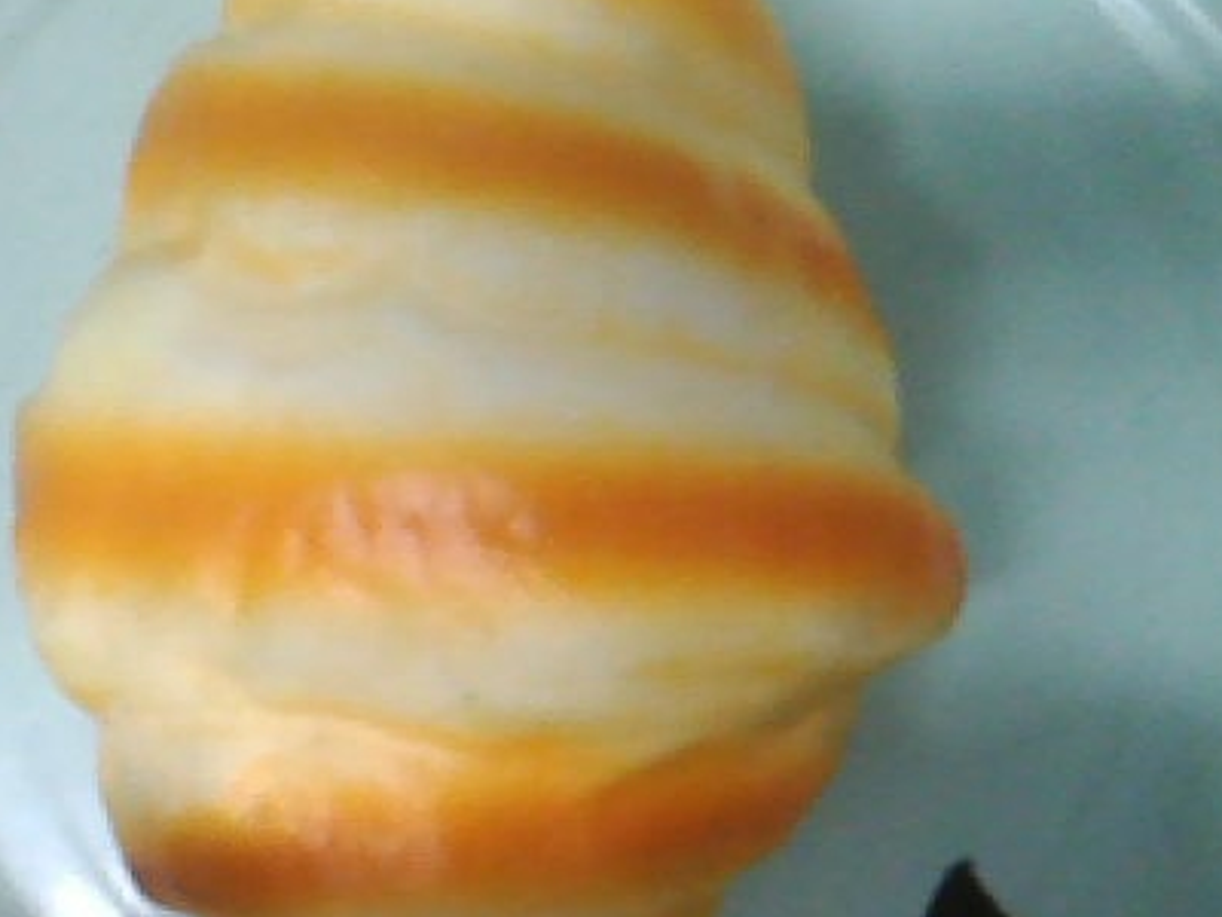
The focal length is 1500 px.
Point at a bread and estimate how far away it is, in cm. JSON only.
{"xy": [481, 545], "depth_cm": 10.8}
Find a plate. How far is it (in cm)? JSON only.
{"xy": [1113, 163], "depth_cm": 15.2}
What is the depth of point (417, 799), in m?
0.116
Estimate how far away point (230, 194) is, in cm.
11.9
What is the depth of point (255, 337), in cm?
11.5
